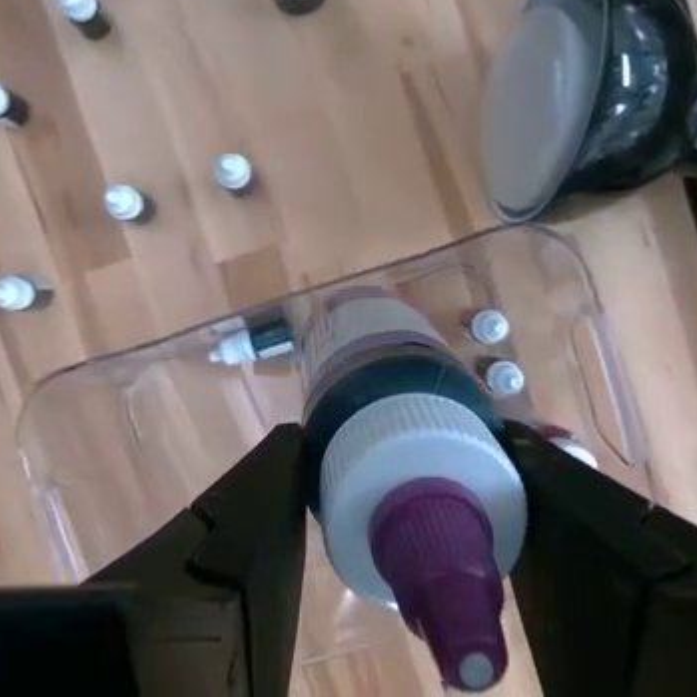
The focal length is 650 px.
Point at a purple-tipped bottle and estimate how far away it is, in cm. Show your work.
Pixel: (428, 526)
Opposite edges: (400, 608), (494, 561)
Apparent size = √((494 − 400)² + (608 − 561)²) = 105 px
True size ≈ 1.3 cm
Depth = focal length × true size ÷ apparent size = 650 × 1.3 ÷ 105 = 8.0 cm
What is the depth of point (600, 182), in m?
0.289
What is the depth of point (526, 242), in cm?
38.1
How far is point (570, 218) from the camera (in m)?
0.380
